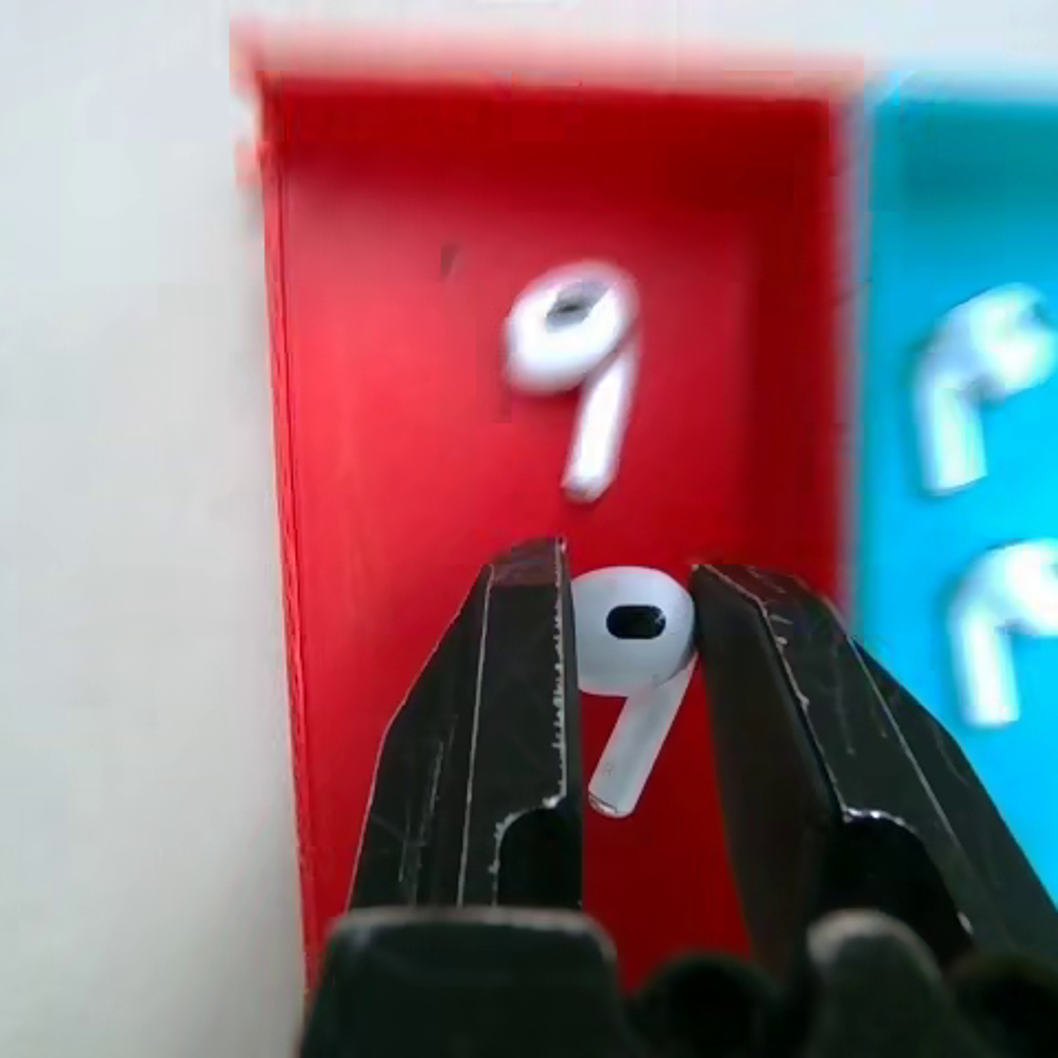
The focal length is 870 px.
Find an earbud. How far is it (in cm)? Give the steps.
Location: (990, 351)
Edges: (924, 459), (1033, 291)
Apparent size = √((1033 − 924)² + (459 − 291)²) = 200 px
Physical size ≈ 3.1 cm
Depth = focal length × physical size ÷ apparent size = 870 × 3.1 ÷ 200 = 13.5 cm
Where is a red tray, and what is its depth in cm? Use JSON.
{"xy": [437, 175], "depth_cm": 12.6}
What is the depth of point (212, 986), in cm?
13.6
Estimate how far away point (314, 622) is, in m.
0.129
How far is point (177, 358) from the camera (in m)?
0.130
